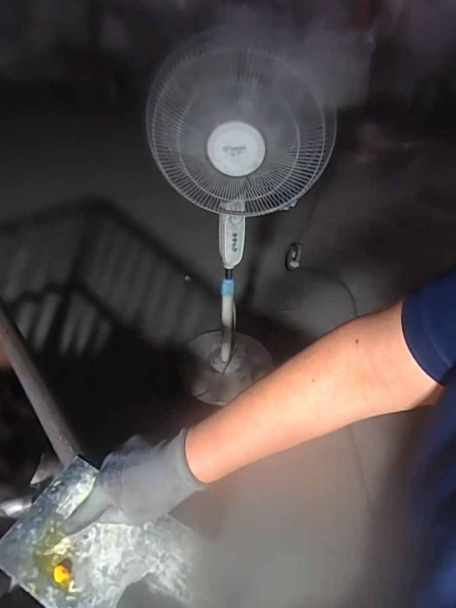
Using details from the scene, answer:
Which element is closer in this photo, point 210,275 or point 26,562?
point 26,562

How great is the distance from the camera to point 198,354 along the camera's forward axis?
4.938ft

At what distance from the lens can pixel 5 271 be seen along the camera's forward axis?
2020 millimetres

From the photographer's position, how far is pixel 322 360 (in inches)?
13.20

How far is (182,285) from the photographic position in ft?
6.268

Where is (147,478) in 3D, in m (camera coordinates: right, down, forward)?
(-0.074, 0.160, 0.355)

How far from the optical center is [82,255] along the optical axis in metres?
2.363

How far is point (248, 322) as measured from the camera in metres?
1.709

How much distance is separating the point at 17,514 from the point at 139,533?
24.2 centimetres

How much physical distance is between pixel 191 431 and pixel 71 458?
0.183 metres

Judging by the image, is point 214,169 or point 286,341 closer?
point 214,169

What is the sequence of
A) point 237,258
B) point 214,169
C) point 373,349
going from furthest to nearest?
point 237,258 > point 214,169 > point 373,349

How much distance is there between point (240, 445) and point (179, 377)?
1098 millimetres

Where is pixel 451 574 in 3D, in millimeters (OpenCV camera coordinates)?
(117, 141, 203)

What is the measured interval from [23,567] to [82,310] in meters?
1.395

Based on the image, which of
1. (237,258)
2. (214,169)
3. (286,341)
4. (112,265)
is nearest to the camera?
(214,169)

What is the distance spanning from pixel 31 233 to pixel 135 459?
2040mm

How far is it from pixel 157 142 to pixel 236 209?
0.851ft

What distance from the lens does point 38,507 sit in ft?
1.360

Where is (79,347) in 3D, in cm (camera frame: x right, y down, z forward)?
(-61.6, 18.0, 160.9)

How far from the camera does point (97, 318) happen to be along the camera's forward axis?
1.692 metres

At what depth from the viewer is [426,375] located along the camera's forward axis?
0.897 feet

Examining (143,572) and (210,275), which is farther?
(210,275)
